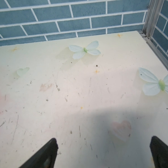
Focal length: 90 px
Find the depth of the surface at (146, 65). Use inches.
Depth: 9.2 inches.
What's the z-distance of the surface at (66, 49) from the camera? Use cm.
34.3 centimeters or so.
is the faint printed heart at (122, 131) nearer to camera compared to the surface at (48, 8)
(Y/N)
Y
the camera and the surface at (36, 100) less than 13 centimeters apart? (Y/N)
N
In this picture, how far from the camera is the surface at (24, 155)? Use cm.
16.9 centimeters.
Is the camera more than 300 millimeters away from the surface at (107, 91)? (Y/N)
N
